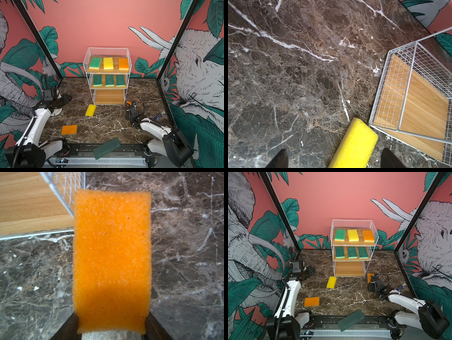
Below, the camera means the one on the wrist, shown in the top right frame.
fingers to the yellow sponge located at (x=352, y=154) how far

8.6in

